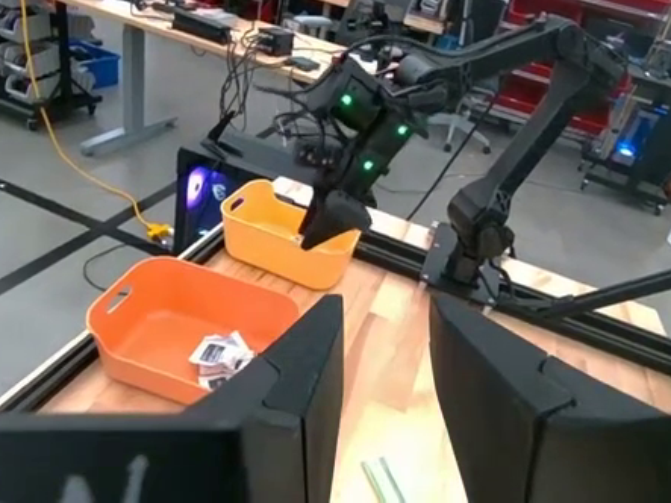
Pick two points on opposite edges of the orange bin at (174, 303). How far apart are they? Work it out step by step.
Actual span ≈ 15.5 cm
Opposite edges: (165, 397), (208, 268)
Span in the image = √((208 − 165)² + (397 − 268)²) = 136 px
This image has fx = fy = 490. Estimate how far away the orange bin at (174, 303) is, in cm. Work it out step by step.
Distance = focal length × actual span ÷ span in the image = 490 × 15.5 ÷ 136 = 55.8 cm
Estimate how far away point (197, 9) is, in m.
2.254
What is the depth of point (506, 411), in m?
0.067
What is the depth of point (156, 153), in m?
2.777
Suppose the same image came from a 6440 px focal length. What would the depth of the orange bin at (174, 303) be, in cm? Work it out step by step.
Distance = focal length × actual span ÷ span in the image = 6440 × 15.5 ÷ 136 = 734.0 cm
